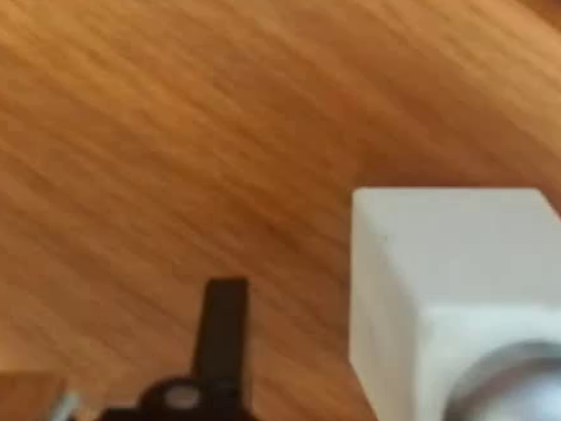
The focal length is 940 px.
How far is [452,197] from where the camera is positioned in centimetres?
17.2

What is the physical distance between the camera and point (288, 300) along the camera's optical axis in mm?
191

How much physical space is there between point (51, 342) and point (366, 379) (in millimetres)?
67

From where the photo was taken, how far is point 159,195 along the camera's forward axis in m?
0.186

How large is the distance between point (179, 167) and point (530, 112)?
0.228 ft

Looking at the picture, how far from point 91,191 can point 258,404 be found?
5.6cm

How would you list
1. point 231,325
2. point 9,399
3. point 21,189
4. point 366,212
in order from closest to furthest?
point 9,399, point 231,325, point 366,212, point 21,189

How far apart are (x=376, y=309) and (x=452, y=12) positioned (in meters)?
0.060

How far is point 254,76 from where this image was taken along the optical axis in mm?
181

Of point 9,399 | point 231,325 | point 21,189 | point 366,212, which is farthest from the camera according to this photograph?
point 21,189

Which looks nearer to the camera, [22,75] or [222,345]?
[222,345]

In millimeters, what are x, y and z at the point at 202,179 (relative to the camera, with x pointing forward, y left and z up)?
(185, 15, 6)

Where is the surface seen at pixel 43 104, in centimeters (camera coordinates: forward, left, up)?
(18.2, 4.6, 2.0)

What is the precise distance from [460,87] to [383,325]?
0.177 ft

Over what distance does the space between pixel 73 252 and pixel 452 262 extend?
0.080 m

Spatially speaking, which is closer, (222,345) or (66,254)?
(222,345)

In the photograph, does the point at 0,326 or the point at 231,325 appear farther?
the point at 0,326

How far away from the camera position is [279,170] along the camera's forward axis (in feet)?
0.607

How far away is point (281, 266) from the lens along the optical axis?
0.190 m

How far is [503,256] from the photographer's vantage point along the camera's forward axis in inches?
5.85

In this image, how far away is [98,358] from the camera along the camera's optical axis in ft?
0.635

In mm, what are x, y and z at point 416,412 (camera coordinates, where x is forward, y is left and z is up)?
(134, -19, -29)

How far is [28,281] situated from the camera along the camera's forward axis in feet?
0.622
